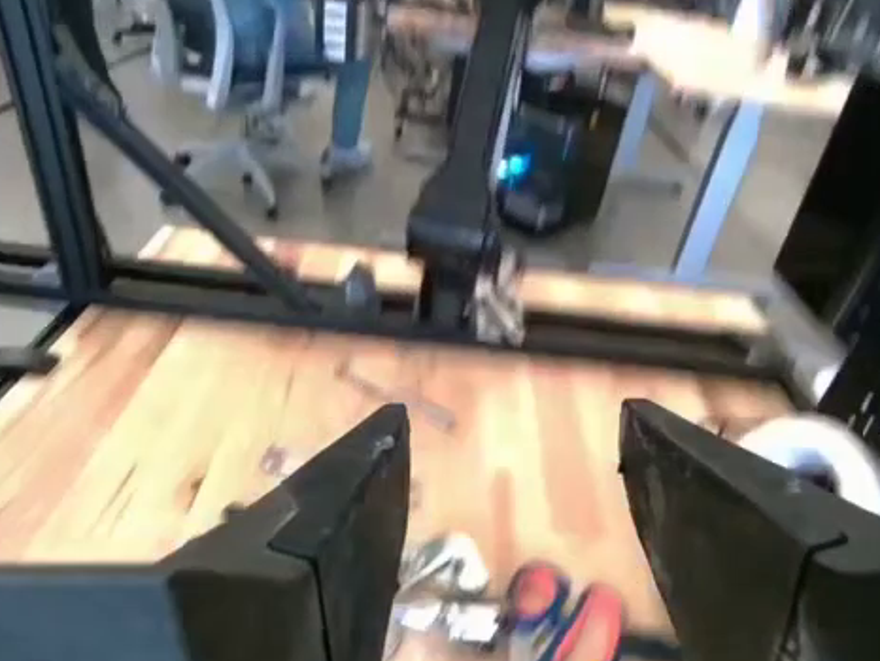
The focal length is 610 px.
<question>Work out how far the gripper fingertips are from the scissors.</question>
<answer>33.1 cm</answer>
